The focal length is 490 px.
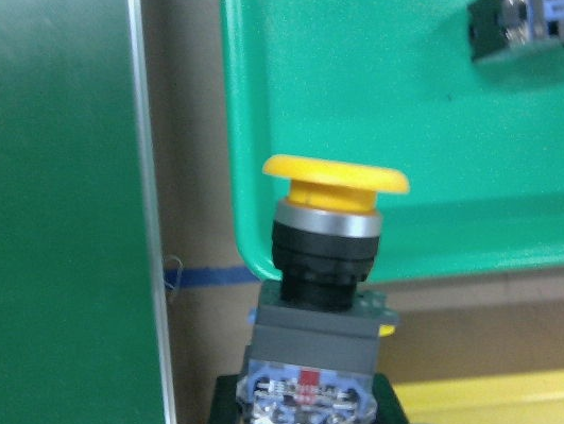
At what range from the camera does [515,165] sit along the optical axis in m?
0.260

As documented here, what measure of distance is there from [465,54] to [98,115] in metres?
0.181

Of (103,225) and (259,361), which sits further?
(103,225)

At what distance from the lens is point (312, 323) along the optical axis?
127mm

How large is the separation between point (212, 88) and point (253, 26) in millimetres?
36

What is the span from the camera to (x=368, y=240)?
12.7 centimetres

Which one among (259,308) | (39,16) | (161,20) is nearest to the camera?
(259,308)

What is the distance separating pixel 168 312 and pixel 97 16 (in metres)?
0.145

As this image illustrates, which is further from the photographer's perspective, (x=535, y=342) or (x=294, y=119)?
(x=535, y=342)

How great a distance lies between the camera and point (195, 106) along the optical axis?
0.797 ft

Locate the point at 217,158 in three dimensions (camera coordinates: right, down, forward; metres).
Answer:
(-0.032, -0.026, 0.246)

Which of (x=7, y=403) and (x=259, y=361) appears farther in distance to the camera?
(x=7, y=403)

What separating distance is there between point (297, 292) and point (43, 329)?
0.347 feet

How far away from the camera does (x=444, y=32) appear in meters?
0.250

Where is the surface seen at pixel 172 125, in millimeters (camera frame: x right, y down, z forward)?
(-54, -42, 243)

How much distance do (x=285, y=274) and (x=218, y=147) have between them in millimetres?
128

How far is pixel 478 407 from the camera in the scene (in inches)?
10.62

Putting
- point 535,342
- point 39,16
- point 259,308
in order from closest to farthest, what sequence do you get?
point 259,308
point 39,16
point 535,342

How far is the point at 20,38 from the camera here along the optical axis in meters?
0.168

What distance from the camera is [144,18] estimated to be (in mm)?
237

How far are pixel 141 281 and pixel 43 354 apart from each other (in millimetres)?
46

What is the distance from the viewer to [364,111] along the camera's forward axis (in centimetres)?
24.9

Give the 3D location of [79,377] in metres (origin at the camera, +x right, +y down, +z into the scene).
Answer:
(-0.076, 0.062, 0.180)
